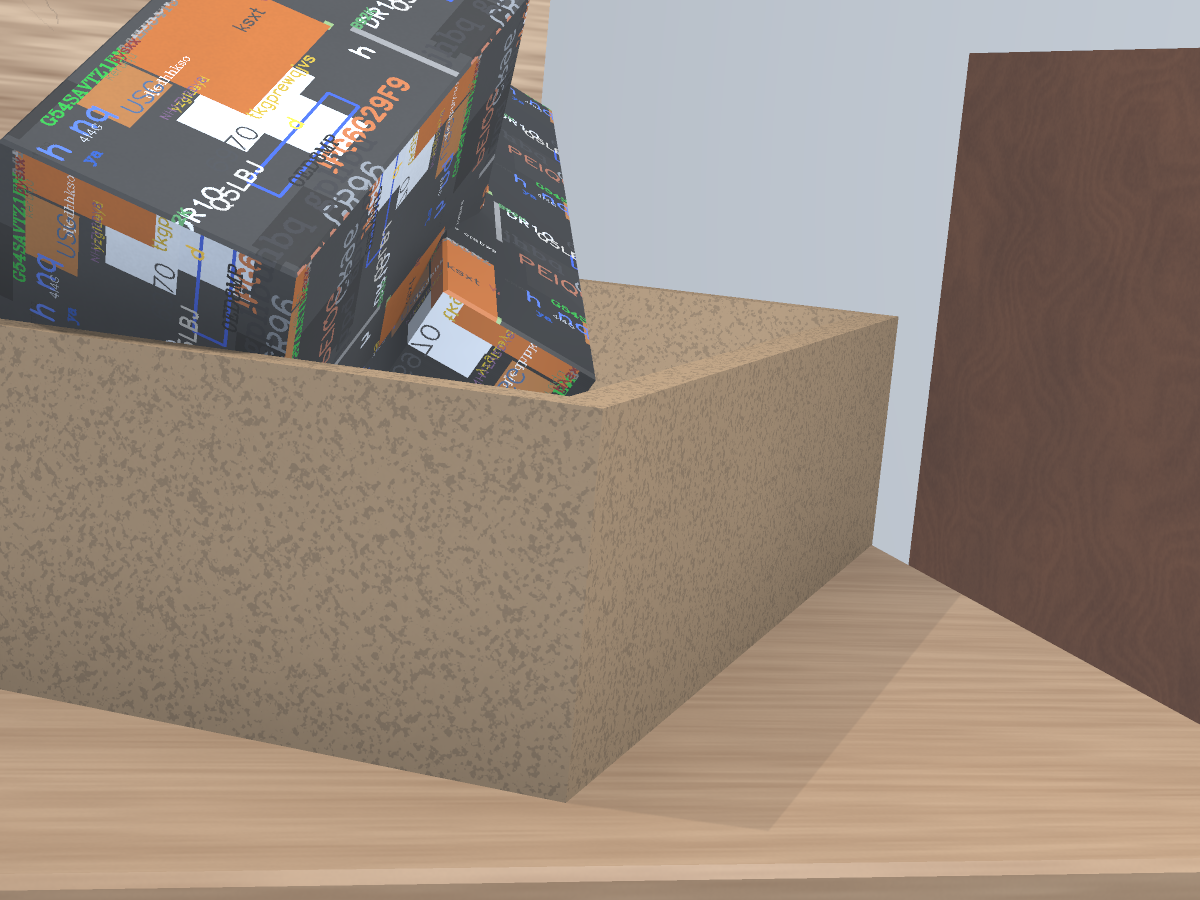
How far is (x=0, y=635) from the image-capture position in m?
0.417

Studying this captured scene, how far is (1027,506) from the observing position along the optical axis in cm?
101.9

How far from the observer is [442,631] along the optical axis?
385 mm

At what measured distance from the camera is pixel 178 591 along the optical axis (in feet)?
1.321

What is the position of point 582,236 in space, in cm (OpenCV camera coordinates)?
(-4.3, -51.9, 494.2)

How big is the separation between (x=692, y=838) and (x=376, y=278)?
0.492 feet

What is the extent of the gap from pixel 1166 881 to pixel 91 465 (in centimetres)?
22.3

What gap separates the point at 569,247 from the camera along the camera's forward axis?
538 millimetres

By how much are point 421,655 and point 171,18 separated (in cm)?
15.1

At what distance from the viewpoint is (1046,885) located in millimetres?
373

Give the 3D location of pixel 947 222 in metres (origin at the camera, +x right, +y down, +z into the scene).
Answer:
(0.733, -0.480, 4.288)

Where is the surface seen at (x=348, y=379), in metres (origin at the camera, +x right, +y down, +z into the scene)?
(-0.048, -0.013, 0.385)

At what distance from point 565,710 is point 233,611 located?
7.1 centimetres

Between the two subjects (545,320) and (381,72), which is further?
(545,320)

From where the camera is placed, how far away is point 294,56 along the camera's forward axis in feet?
1.424

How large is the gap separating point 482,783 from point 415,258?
14.1 cm

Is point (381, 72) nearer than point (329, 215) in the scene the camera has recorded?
No

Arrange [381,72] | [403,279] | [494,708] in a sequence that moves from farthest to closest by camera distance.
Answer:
1. [403,279]
2. [381,72]
3. [494,708]

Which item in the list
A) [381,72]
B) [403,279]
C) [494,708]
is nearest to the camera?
[494,708]

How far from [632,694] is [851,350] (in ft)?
0.652

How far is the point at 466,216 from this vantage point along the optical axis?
50.4 centimetres

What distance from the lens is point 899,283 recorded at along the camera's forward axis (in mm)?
4372

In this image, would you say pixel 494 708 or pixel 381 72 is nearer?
pixel 494 708
